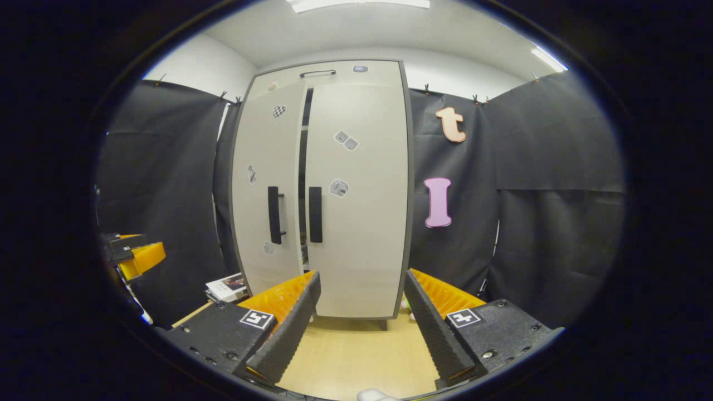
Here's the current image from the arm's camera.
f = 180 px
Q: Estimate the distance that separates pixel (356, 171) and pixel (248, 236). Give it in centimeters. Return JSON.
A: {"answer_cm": 36.6}
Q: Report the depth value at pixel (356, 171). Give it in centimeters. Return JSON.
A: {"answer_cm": 41.0}
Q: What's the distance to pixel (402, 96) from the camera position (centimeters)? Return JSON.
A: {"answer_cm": 39.1}
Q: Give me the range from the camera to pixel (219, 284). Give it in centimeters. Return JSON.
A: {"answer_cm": 56.9}
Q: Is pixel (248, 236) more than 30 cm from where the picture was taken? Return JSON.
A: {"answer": true}
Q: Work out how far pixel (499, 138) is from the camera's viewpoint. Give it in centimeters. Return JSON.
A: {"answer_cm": 78.3}
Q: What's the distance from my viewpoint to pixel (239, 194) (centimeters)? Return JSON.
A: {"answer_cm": 42.4}
